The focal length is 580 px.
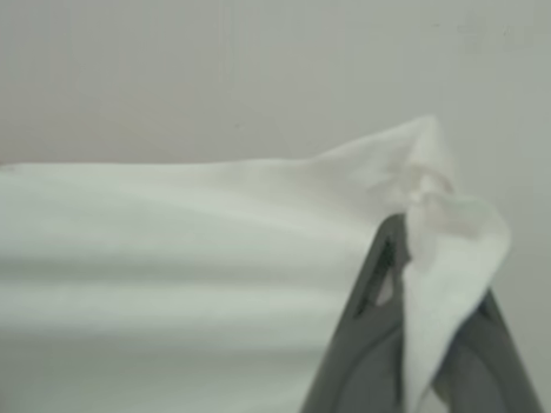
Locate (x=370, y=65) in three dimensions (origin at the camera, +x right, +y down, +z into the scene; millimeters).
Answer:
(47, -72, 288)

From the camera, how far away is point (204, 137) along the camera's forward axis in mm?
321

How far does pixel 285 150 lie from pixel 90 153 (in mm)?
107

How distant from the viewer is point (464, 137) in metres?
0.289

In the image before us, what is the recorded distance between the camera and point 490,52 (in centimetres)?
27.1

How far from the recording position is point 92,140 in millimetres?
340

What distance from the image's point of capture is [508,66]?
0.889 ft

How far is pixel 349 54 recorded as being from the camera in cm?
29.0

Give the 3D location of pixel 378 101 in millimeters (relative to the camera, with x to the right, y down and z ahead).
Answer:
(52, -54, 293)

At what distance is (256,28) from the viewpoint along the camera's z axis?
0.299 metres

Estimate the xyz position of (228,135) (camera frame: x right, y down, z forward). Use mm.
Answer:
(-23, -38, 319)

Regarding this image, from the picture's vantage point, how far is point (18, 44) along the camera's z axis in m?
0.346

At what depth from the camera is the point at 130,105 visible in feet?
1.078
